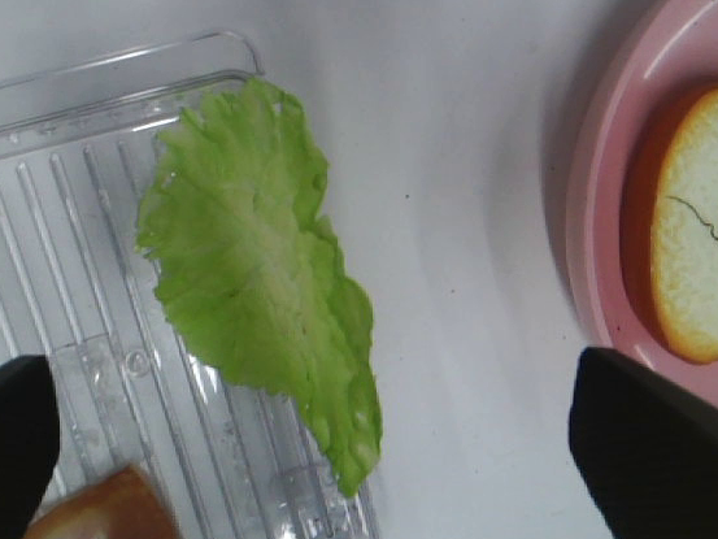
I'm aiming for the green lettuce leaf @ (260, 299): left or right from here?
left
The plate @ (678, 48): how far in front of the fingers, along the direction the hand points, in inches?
5.0 inches.
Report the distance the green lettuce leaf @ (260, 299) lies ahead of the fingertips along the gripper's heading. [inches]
3.4 inches or so.
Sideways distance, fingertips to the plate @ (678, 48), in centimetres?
12.7 centimetres right, roughly.
